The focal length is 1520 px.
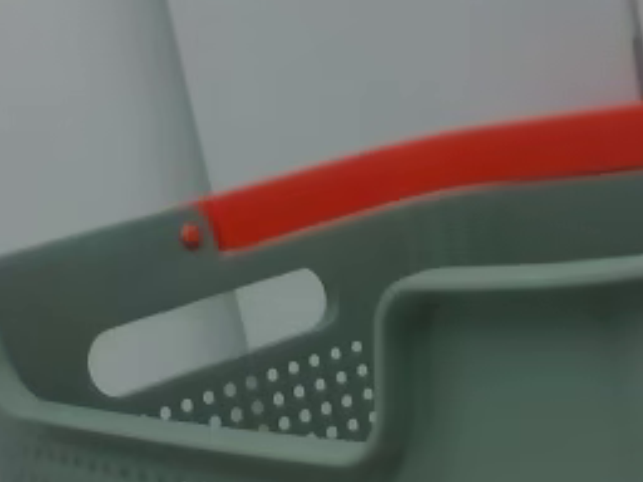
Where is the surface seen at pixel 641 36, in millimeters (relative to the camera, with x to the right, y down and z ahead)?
(115, -73, 559)

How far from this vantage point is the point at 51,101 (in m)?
0.883

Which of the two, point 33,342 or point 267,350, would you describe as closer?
point 33,342

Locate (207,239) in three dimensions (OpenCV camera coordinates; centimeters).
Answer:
(-4.4, -0.1, 58.7)

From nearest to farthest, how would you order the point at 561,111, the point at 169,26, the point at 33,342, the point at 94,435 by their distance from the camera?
the point at 94,435 → the point at 33,342 → the point at 561,111 → the point at 169,26

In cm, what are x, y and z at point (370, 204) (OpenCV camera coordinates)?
(2.0, -1.5, 62.7)

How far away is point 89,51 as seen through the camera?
89.4 centimetres

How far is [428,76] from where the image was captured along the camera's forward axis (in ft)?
2.208

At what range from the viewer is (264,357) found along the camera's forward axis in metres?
0.601

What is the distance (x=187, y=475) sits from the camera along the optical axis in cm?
36.7

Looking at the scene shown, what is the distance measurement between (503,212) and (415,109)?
0.302 feet

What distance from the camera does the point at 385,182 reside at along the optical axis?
0.629 meters

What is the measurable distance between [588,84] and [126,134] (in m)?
0.386

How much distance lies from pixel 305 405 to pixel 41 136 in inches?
13.34

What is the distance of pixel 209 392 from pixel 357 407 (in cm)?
6.6

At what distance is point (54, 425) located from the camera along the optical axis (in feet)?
1.351

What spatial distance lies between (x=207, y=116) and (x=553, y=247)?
323 mm

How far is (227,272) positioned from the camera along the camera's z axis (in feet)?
1.938

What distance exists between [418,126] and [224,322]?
29.8 cm

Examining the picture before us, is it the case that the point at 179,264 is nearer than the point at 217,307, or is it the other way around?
the point at 179,264

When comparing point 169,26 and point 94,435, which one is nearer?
point 94,435

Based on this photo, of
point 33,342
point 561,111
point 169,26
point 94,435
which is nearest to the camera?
point 94,435

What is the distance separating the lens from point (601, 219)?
0.574m
